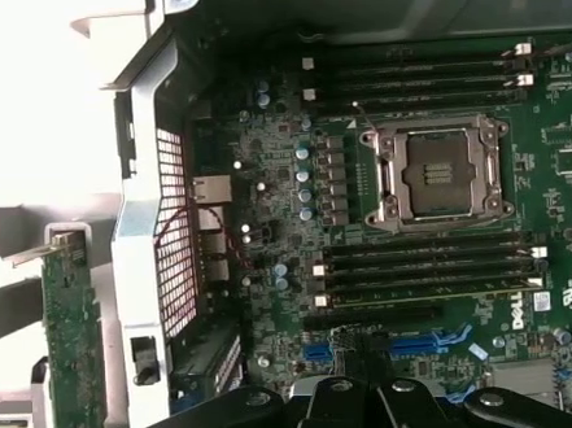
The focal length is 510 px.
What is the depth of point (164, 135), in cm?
27.4
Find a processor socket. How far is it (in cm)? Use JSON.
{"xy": [439, 165], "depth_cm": 34.8}
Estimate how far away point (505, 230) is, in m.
0.353
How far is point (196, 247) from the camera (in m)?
0.322
